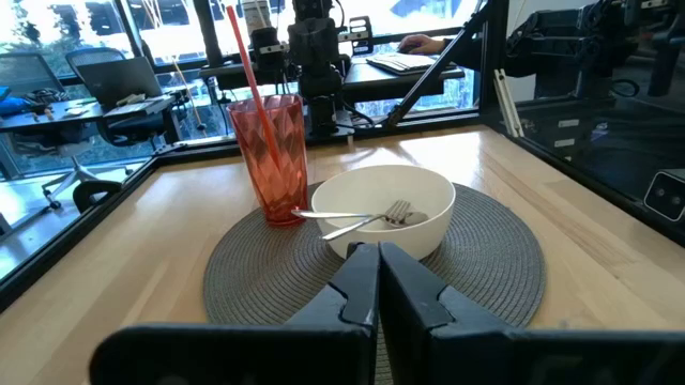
**Question:** Work out how far the surface at [437, 185] is from the camera's viewpoint. (in centimetres) Round it. Spell it out.
**Answer:** Forty centimetres.

**Question:** what is the distance from camera to the surface at [408, 27] minus the distance to the surface at [416, 119]
(in centimetres) Round it. Spell it out.
**Answer:** Two hundred twenty centimetres.

**Question:** How far is the surface at [116, 169] beyond the surface at [396, 92] as seen from the camera? (in centimetres) Round it. Spell it out.
**Answer:** One hundred fifty-eight centimetres.

